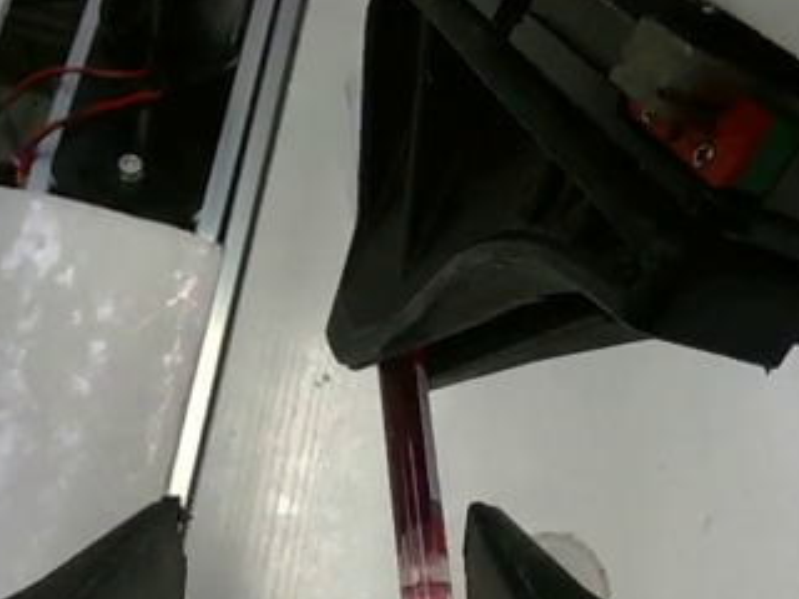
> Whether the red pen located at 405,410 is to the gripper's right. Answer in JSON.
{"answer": true}
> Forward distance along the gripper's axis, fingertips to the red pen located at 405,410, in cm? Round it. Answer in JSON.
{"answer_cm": 4}
